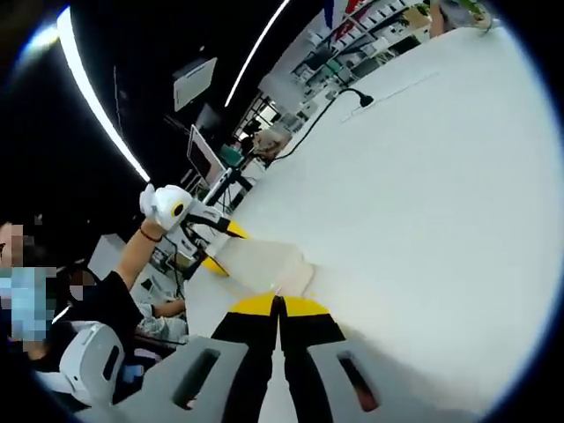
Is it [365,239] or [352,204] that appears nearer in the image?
[365,239]

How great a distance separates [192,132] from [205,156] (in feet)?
0.406

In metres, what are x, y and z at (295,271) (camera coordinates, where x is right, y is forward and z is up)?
(0.012, 0.142, -0.048)

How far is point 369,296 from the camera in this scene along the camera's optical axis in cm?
9.9

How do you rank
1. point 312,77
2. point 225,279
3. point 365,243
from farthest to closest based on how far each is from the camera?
point 312,77, point 225,279, point 365,243

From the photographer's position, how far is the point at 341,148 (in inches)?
12.02

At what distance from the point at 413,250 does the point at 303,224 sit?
0.489 ft

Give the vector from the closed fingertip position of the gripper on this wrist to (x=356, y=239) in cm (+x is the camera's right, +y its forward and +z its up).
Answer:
(5.3, 1.7, 3.2)

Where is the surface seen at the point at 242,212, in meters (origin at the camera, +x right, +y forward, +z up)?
(-0.116, 0.572, -0.004)

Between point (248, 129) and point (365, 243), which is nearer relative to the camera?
point (365, 243)

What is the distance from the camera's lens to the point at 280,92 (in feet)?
15.818

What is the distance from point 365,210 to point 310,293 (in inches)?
3.49

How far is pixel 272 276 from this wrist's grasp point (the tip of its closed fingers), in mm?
21

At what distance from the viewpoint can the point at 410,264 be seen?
0.090 meters

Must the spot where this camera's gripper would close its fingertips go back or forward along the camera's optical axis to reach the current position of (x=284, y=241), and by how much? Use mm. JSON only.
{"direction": "forward", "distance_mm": 115}

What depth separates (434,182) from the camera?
108 millimetres

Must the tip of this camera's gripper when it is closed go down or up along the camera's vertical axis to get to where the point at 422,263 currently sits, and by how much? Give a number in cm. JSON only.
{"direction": "up", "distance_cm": 2.5}

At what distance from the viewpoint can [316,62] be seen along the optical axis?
8.816 feet

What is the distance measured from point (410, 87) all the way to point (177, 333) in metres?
1.077

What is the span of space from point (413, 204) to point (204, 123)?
84.59 inches

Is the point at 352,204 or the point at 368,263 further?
the point at 352,204

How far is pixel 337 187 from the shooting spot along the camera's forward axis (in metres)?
0.227

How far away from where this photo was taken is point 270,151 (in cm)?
242.3

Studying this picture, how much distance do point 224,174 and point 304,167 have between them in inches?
14.86

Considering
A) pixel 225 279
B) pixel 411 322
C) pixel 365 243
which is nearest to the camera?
pixel 411 322

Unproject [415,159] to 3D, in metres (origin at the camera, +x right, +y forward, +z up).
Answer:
(0.130, 0.139, 0.050)

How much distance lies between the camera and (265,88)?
490.0cm
